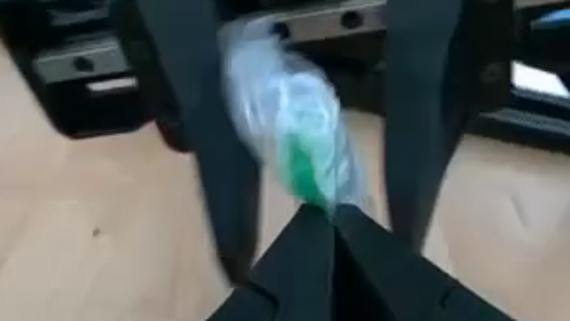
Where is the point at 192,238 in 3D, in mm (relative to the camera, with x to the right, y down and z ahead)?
(-50, 42, 338)

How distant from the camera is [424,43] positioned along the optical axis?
0.445ft

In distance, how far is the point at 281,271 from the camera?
79 millimetres

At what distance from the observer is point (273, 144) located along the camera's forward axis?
4.20 inches

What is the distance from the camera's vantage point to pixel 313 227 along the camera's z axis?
95 mm

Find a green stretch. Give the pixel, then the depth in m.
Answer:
(313, 182), 0.101 m

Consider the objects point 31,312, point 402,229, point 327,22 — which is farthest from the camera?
point 31,312

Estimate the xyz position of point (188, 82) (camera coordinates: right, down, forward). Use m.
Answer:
(-0.023, -0.018, 0.144)

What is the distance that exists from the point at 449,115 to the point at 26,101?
337 mm

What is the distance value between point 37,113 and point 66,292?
0.506 feet

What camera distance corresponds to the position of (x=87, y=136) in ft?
0.676

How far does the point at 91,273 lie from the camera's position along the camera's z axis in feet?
0.992

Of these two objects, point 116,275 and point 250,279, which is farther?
point 116,275

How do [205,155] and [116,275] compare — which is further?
[116,275]

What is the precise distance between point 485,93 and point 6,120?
12.39 inches

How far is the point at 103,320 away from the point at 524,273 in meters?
0.242

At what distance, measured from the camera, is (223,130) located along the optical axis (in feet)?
0.442

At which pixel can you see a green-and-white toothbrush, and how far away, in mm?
[292,130], 106 mm

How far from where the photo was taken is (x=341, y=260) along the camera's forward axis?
88 millimetres
